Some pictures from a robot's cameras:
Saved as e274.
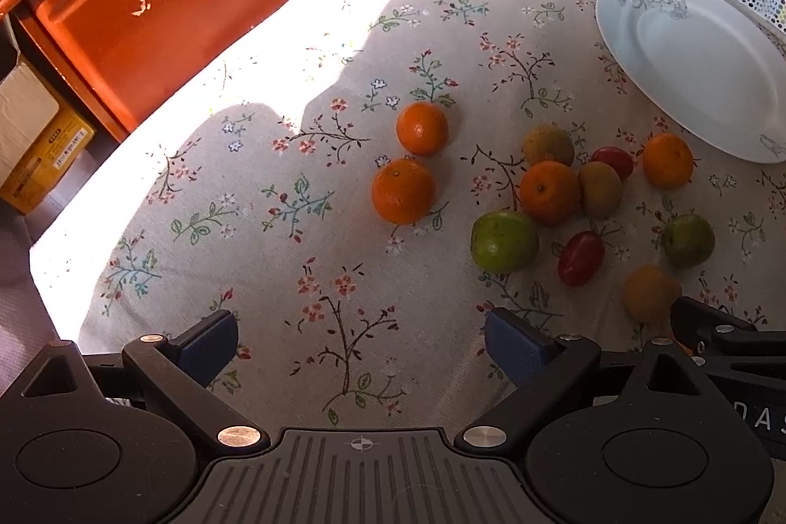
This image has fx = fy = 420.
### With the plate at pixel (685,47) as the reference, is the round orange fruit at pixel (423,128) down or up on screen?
down

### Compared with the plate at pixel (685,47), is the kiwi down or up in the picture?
down

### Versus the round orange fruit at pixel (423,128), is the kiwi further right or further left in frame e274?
right

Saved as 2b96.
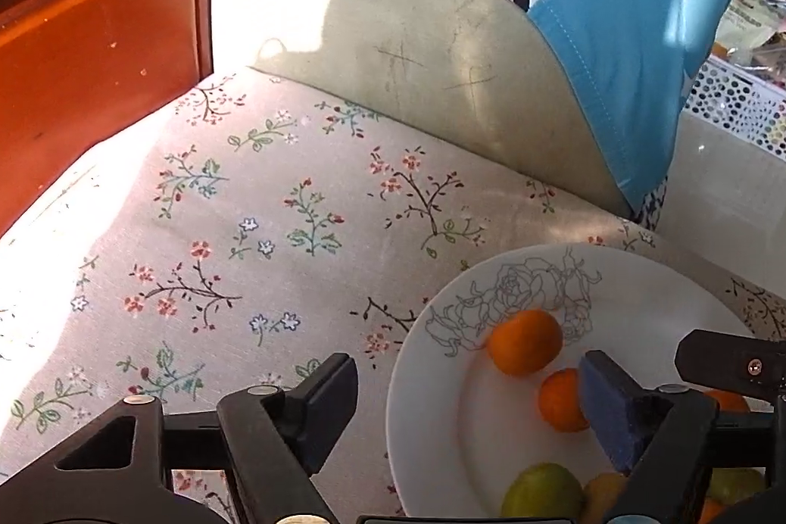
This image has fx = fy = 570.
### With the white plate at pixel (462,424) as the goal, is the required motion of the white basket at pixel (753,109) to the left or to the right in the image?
left

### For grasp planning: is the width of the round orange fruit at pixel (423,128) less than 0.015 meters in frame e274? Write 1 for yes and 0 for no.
0

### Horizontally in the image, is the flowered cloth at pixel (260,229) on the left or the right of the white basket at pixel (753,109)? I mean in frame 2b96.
left

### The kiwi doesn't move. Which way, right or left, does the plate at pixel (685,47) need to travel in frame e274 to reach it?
left

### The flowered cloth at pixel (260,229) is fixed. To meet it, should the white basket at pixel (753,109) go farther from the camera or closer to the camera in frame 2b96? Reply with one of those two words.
closer

